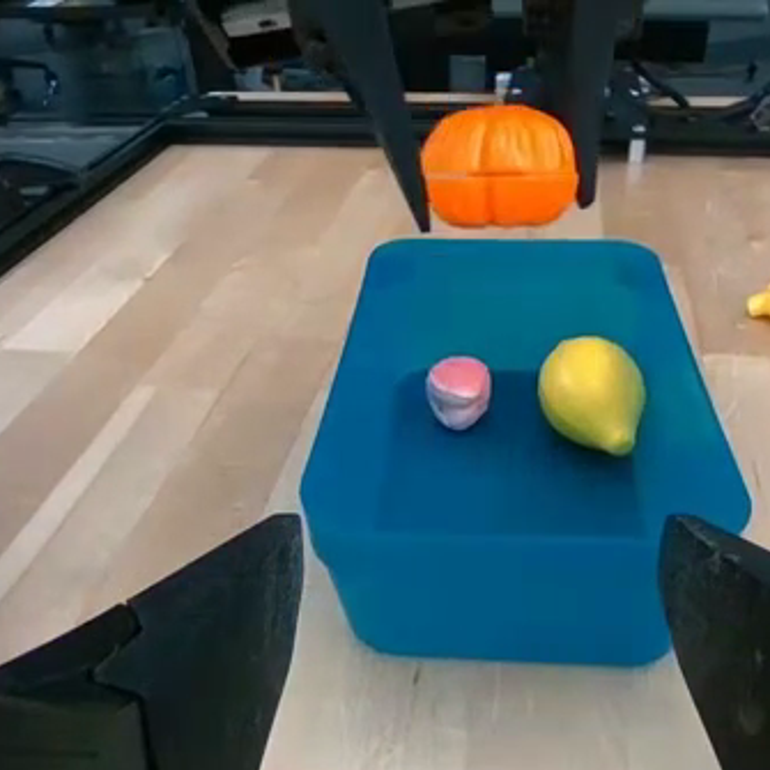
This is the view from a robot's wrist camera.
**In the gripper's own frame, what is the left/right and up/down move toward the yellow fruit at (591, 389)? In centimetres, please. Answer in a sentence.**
It's 5.9 centimetres right and 3.4 centimetres down in the gripper's frame.

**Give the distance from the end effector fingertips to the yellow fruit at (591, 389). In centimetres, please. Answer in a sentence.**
The yellow fruit at (591, 389) lies roughly 20.1 centimetres from the fingertips.

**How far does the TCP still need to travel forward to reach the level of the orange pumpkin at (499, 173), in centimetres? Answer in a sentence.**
The approach-axis offset between the TCP and the orange pumpkin at (499, 173) is 14.9 centimetres.

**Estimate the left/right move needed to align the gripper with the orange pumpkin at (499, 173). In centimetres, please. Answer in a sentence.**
To line the gripper up with the orange pumpkin at (499, 173), it needs to move 1.5 centimetres right.

